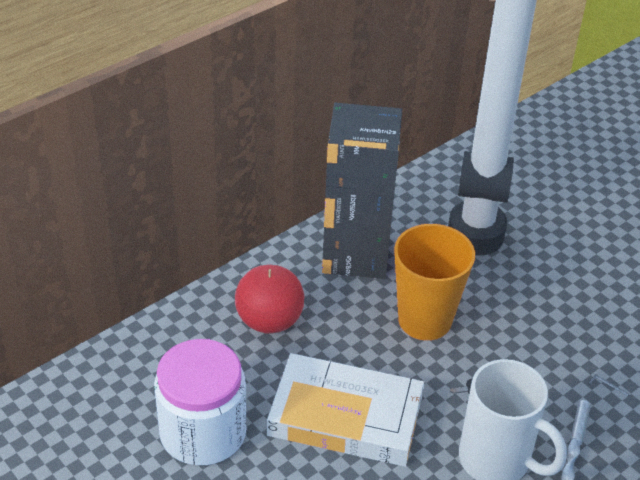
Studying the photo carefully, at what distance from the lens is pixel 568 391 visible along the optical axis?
4.118 feet

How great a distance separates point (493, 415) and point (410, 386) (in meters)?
0.141

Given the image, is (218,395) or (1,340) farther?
(1,340)

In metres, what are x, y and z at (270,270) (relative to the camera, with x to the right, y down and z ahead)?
(-0.053, 0.033, 1.257)

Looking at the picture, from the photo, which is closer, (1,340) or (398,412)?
(398,412)

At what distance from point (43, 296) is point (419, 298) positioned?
59.9 centimetres

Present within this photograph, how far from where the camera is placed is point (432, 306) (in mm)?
1250

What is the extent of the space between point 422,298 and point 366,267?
0.420ft

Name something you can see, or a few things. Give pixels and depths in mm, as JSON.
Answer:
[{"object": "jar", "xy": [201, 402], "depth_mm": 1104}, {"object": "box", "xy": [360, 189], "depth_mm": 1270}]

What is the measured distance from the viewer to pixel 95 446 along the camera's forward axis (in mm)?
1186

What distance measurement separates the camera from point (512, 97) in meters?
1.252

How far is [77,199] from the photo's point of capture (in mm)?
1537

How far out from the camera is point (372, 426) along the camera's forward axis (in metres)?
1.180

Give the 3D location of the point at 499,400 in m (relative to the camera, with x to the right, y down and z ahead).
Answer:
(0.181, 0.161, 1.183)

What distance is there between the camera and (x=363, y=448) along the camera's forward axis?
1176 mm

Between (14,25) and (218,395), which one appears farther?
(14,25)

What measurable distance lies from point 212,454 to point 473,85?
1049 mm

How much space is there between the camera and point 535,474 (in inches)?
46.40
